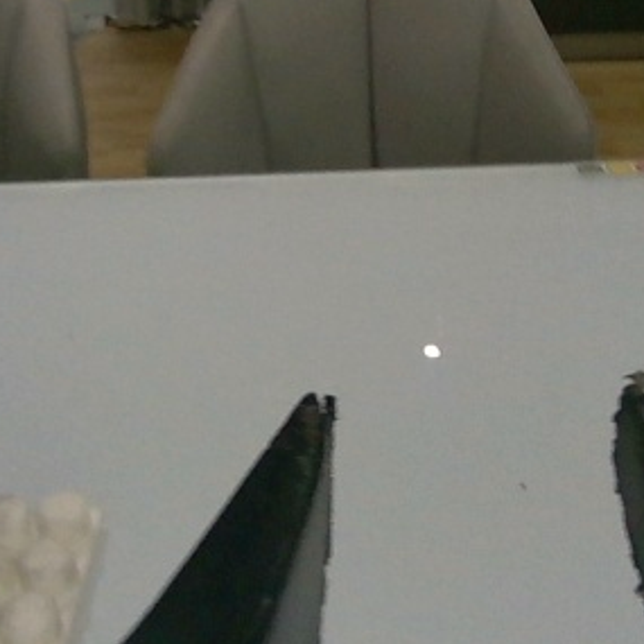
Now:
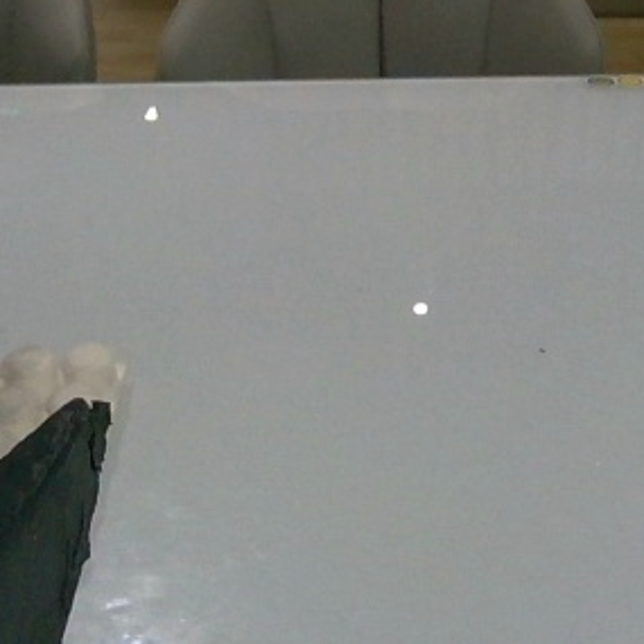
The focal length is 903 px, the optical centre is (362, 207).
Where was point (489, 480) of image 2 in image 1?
[464, 637]
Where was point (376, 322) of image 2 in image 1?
[356, 452]
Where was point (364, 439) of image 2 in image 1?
[340, 591]
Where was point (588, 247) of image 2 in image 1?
[573, 362]
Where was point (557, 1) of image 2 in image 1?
[545, 84]
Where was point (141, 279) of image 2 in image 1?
[122, 405]
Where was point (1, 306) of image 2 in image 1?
out of view
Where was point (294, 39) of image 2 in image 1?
[285, 125]
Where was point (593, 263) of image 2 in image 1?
[577, 380]
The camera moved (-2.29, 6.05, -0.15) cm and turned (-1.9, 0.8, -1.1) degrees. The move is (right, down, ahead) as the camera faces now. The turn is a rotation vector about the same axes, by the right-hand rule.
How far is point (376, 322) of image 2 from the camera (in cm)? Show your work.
Match in image 1: (356, 452)
Lens distortion: small
Corrected for the turn = (356, 452) rotated by (1.9, -0.8, 1.1) degrees = (339, 420)
Shift in y = 420 - 322 = 98 px
Pixels from centre = 420 - 207 = 213 px
Depth = (focal length · move down - pixels from centre · move ahead) / shift = (903 · 6.05 - 213 · (-0.15)) / 98 = (5463.15 - (-31.95)) / 98 = 5495.1 / 98 = 56.1 cm
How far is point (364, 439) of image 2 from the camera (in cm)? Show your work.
Match in image 1: (340, 591)
Lens distortion: small
Corrected for the turn = (340, 591) rotated by (1.9, -0.8, 1.1) degrees = (321, 556)
Shift in y = 556 - 439 = 117 px
Pixels from centre = 556 - 207 = 349 px
Depth = (focal length · move down - pixels from centre · move ahead) / shift = (903 · 6.05 - 349 · (-0.15)) / 117 = (5463.15 - (-52.35)) / 117 = 5515.5 / 117 = 47.1 cm
